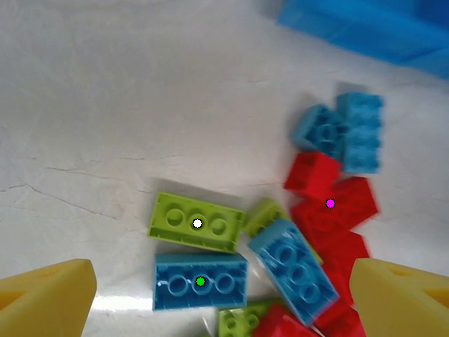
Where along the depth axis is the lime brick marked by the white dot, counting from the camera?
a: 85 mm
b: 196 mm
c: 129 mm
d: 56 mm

b

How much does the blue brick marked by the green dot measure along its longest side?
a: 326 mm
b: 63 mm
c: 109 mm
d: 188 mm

b

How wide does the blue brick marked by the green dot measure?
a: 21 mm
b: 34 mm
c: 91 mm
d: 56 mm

b

